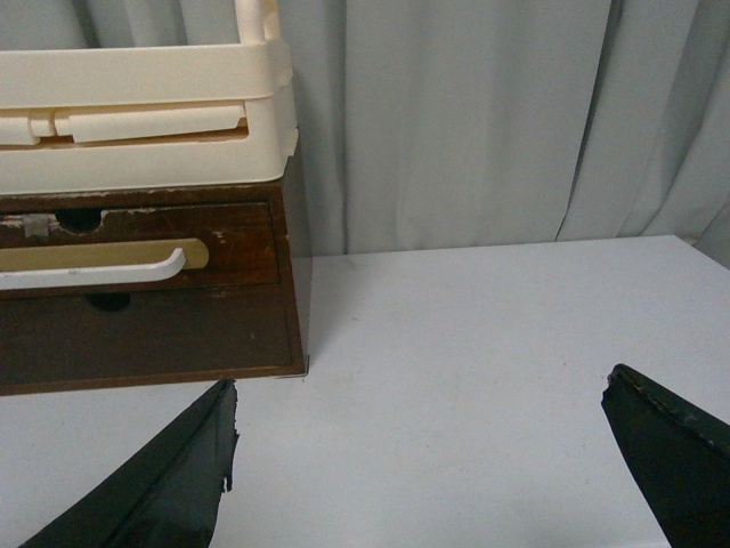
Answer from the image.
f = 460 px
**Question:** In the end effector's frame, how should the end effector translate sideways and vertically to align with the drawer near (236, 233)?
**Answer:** 12.1 cm to the left / 9.4 cm down

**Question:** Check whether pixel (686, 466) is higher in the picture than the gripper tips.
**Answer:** no

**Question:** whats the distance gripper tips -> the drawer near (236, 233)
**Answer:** 32.6 cm

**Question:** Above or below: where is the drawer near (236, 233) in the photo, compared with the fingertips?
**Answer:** above

